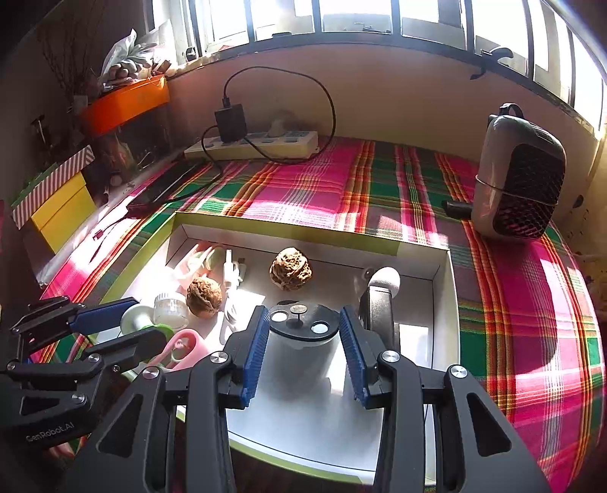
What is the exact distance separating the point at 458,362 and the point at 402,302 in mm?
70

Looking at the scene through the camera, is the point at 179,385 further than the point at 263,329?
No

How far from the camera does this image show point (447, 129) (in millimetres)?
325

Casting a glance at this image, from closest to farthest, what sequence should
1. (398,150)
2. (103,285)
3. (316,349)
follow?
(316,349) < (103,285) < (398,150)

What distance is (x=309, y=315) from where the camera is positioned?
0.435ft

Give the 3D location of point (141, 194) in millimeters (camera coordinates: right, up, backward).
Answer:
(-264, 100, -310)

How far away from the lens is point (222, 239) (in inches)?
8.26

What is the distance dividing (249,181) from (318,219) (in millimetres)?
130

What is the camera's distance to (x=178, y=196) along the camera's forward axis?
0.305 m

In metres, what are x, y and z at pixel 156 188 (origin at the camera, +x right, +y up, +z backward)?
(-0.234, 0.106, -0.311)

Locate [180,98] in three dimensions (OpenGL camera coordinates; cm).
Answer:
(-30.4, 39.0, -42.7)

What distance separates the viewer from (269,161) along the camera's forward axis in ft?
1.146

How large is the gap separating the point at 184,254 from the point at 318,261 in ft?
0.431

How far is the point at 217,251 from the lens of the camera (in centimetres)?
19.1

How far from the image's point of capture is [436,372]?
7.2cm

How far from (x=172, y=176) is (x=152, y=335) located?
12.40 inches

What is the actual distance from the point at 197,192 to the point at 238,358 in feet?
0.950

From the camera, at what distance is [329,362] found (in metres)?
0.133

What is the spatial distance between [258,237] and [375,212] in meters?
0.121

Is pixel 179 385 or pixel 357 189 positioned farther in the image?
pixel 357 189

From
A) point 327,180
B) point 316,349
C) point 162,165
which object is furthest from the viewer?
point 162,165

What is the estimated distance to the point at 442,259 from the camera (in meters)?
0.147

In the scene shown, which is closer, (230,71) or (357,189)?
(357,189)
